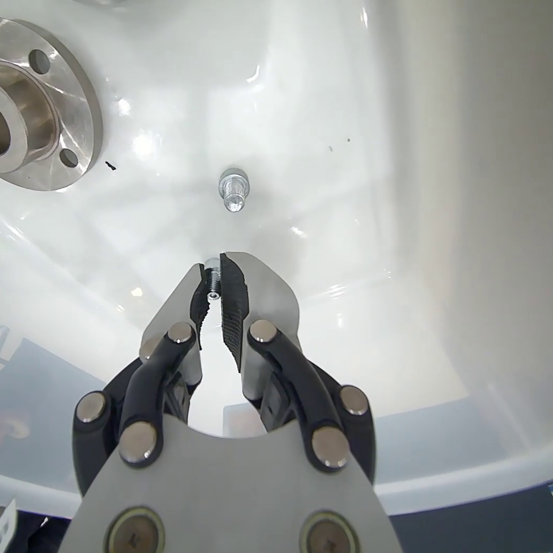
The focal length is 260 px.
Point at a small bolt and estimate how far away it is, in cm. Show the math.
Position in the image: (234, 185)
Edge pixels: (234, 168), (234, 212)
Size in pixels = 212 - 168 = 44 px
Physical size ≈ 1.8 cm
Depth = focal length · physical size / size in pixels = 260 · 1.8 / 44 = 10.6 cm
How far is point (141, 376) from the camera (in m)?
0.073
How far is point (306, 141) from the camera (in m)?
0.098
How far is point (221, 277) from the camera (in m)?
0.127
